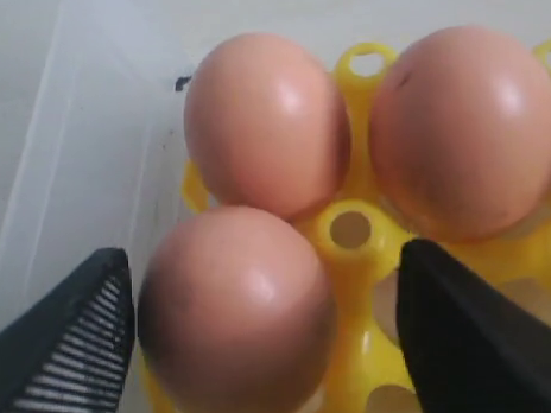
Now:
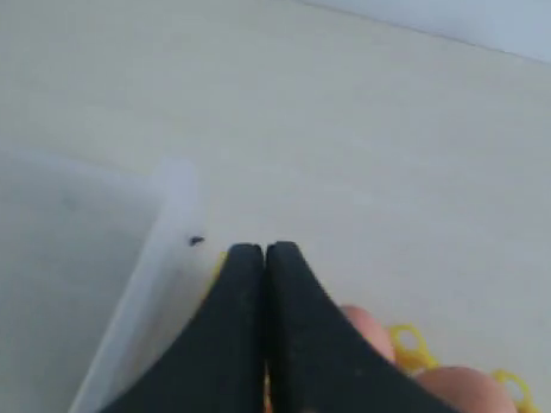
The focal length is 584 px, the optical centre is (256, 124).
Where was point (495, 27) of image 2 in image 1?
out of view
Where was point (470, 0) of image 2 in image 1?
out of view
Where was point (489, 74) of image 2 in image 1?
out of view
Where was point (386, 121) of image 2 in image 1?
out of view
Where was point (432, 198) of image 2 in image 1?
out of view
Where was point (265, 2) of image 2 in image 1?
out of view
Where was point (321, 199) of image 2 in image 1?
out of view
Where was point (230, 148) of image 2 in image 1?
out of view
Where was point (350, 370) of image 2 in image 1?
on the gripper
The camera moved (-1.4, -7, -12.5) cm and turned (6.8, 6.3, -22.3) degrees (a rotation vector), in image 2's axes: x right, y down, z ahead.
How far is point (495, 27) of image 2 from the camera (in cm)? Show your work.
In image 1: out of view, so can't triangulate
Estimated depth ≈ 43.9 cm
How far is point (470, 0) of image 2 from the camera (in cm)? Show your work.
In image 1: out of view, so can't triangulate
Estimated depth ≈ 42.8 cm
